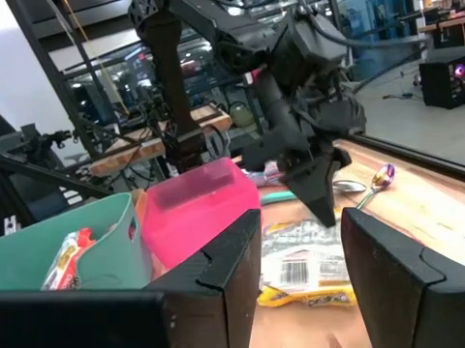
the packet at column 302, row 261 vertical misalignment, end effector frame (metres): down: 0.148
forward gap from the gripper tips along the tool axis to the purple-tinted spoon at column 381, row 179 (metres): 0.374
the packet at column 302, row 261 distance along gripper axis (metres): 0.181
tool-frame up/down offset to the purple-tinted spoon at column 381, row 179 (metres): down: 0.132
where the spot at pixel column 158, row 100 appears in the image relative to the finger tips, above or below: above
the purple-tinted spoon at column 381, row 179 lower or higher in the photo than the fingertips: higher
